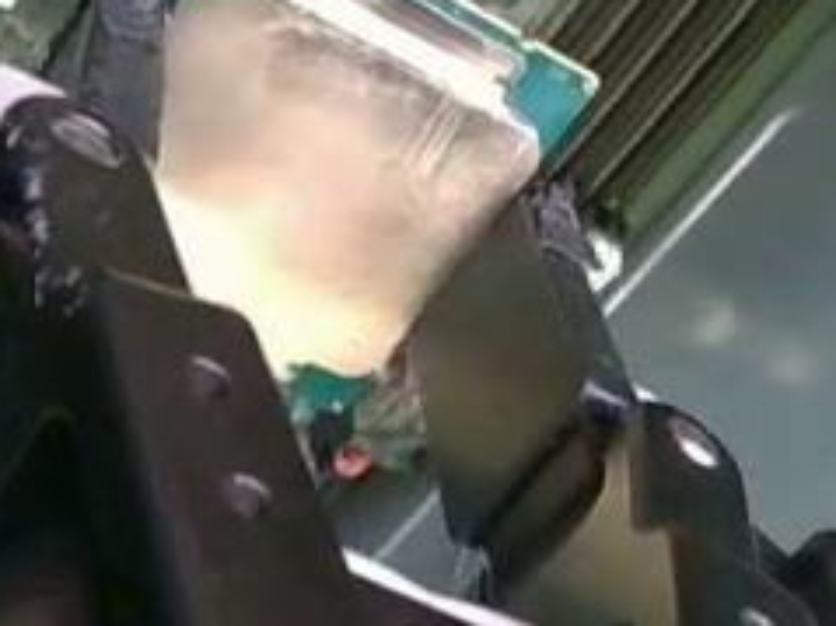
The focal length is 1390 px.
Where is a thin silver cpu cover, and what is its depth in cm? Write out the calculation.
Position in the image: (341, 138)
Edges: (168, 31), (453, 257)
Size in the image = √((453 - 168)² + (257 - 31)²) = 364 px
Real size ≈ 3.9 cm
Depth = focal length × real size / size in the image = 1390 × 3.9 / 364 = 14.9 cm
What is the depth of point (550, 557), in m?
0.121
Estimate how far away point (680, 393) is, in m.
0.281
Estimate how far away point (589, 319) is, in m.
0.138
